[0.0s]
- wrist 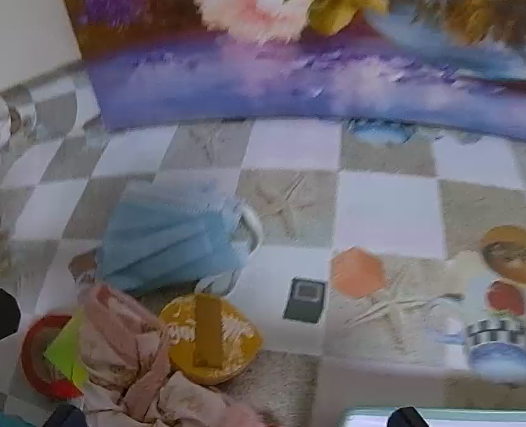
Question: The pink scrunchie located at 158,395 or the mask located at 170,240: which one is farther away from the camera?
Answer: I think the mask.

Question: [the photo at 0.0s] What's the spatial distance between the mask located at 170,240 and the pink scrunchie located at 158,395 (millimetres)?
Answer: ~90 mm

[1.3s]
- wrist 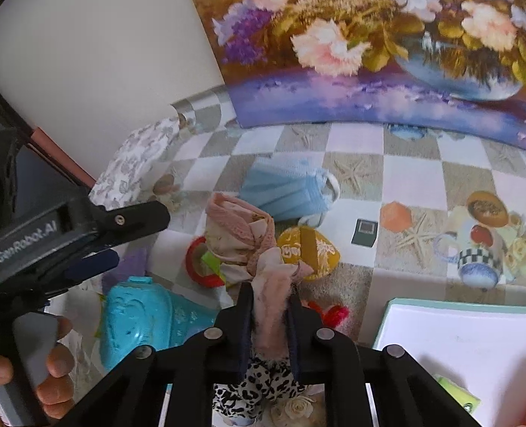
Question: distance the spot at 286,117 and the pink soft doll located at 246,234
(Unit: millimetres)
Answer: Estimated: 214 mm.

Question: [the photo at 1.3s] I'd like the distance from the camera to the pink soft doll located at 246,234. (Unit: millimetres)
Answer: 143 mm, roughly.

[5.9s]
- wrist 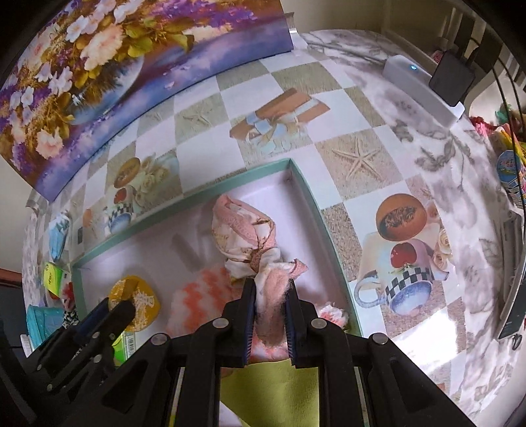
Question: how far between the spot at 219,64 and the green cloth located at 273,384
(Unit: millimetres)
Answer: About 346 mm.

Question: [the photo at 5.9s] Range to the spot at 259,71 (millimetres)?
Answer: It's about 200 mm away.

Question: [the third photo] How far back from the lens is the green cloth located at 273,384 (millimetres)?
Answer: That's 91 mm.

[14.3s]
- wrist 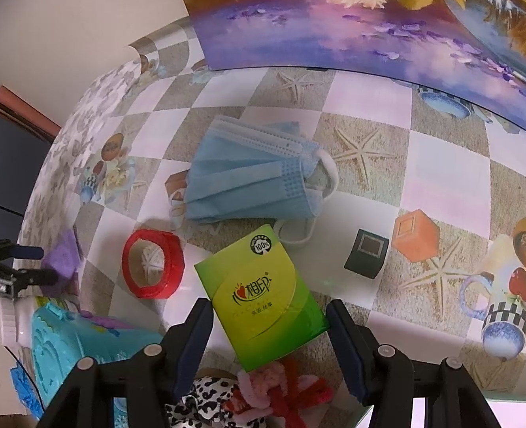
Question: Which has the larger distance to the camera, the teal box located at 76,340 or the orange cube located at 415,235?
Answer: The orange cube lies farther out.

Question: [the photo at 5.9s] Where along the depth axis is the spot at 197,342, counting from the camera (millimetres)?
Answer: Somewhere near 63 mm.

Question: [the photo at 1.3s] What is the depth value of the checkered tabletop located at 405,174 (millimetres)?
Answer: The checkered tabletop located at 405,174 sits about 198 mm away.

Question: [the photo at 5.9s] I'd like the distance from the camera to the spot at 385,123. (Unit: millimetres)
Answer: Estimated at 160 mm.

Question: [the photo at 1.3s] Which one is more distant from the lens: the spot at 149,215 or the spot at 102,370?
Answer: The spot at 102,370 sits farther back.

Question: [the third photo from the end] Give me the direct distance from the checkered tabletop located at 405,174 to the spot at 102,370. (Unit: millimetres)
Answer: roughly 462 mm

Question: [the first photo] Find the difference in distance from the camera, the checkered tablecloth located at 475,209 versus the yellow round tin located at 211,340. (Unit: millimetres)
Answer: Just about 48 mm.

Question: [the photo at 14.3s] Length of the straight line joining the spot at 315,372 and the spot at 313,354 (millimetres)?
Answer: Just about 12 mm.

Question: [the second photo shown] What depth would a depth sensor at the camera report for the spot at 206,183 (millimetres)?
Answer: 308 mm, roughly.

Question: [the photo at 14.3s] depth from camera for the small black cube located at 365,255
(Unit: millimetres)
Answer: Its depth is about 128 mm.

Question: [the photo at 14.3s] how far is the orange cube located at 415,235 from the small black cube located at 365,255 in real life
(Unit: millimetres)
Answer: Straight line: 33 mm.

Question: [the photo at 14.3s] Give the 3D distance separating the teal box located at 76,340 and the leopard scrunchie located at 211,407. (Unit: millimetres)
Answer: Roughly 83 mm.

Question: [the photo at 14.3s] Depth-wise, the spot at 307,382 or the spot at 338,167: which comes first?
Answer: That would be the spot at 307,382.

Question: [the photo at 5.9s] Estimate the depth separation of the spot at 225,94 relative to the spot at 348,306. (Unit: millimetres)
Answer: About 83 mm further away.

